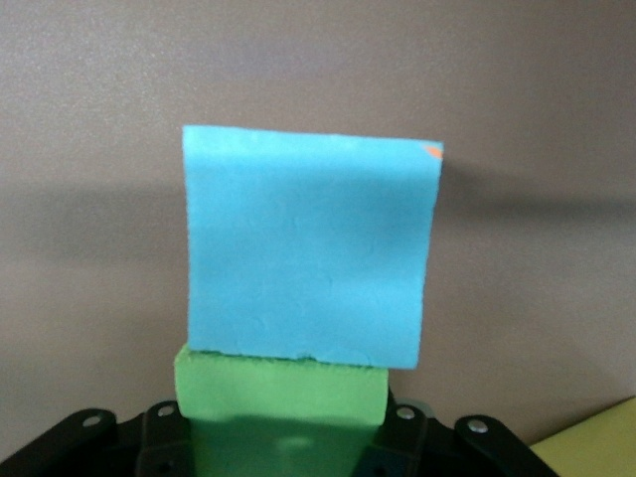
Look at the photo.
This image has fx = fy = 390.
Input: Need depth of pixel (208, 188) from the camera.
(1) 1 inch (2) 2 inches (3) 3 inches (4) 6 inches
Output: 3
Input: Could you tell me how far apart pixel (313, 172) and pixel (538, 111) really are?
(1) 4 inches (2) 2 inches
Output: 1
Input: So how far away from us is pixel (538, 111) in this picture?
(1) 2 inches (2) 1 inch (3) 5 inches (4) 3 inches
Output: 3
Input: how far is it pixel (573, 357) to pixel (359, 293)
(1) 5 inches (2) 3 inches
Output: 1
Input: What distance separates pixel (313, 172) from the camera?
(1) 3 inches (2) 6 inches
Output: 1
